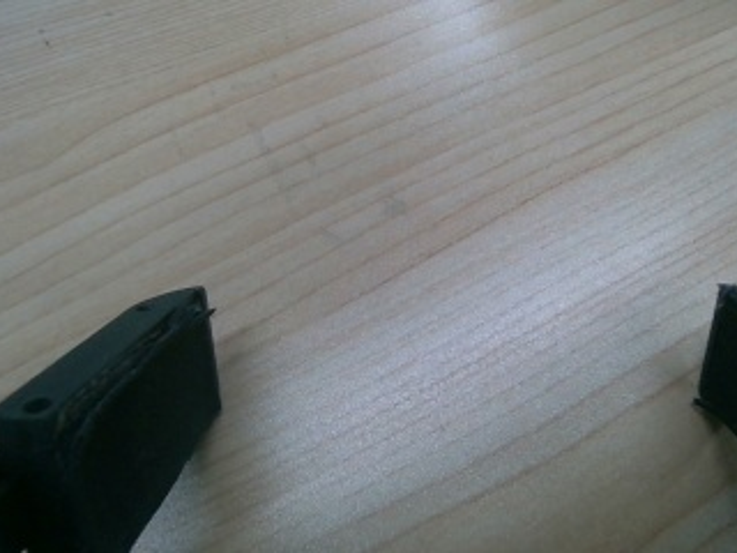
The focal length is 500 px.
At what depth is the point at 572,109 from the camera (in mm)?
125

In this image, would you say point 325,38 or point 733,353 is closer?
point 733,353

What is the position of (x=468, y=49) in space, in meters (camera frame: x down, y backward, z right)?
(-0.063, -0.137, 0.028)

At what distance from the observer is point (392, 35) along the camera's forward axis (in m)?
0.14

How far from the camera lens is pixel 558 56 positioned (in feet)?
0.44

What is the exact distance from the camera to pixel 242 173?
12.4 cm

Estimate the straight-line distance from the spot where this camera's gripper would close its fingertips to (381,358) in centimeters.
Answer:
2.1

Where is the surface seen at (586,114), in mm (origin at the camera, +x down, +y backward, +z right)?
(-42, -125, 56)

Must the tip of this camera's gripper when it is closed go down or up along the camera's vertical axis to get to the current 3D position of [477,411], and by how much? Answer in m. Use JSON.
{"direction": "down", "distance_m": 0.018}

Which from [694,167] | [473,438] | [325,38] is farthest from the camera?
[325,38]

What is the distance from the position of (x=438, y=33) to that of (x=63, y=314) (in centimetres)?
11.9

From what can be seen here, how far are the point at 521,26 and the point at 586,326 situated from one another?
0.09m

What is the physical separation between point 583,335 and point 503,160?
0.05 meters

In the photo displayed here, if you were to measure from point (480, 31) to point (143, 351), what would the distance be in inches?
4.87

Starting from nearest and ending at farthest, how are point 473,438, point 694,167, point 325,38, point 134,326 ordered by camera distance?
point 134,326, point 473,438, point 694,167, point 325,38

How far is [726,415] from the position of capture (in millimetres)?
80

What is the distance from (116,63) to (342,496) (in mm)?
129

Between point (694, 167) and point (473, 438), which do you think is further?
point (694, 167)

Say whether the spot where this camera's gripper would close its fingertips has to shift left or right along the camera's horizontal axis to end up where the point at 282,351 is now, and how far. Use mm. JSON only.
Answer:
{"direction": "left", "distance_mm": 35}

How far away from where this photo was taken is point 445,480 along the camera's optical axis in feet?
0.29

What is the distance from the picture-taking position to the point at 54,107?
0.14 meters

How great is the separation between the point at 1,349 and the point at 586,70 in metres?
0.15

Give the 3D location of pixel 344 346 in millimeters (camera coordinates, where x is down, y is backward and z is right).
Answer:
(14, -103, -5)

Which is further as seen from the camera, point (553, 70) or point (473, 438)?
point (553, 70)

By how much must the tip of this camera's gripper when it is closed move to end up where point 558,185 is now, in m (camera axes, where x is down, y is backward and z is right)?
(-0.029, -0.003, 0.027)

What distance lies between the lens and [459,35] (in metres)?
0.14

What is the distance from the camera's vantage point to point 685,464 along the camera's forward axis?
0.09m
